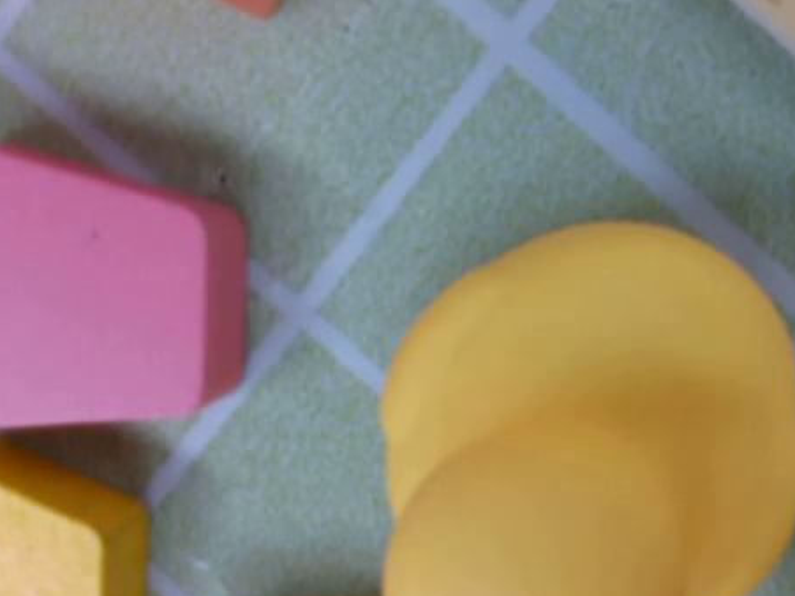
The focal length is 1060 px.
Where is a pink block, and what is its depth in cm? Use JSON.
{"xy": [101, 286], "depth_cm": 12.1}
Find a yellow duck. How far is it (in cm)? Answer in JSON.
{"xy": [598, 450], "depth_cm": 10.2}
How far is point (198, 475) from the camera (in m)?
0.138
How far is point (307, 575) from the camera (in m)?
0.140
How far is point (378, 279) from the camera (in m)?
0.131
